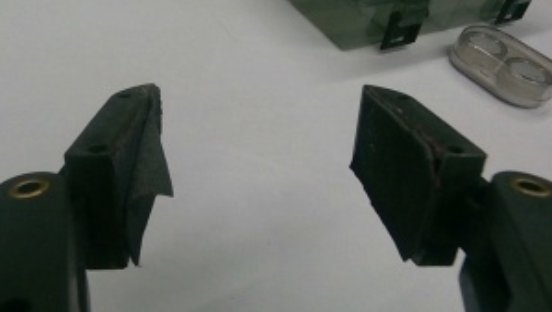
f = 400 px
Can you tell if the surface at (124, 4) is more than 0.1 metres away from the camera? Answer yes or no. Yes
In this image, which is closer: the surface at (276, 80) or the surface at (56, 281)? The surface at (56, 281)
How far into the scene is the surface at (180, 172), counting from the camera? 0.166 metres
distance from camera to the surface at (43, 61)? 0.192 metres
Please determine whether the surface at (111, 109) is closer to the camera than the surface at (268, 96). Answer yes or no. Yes
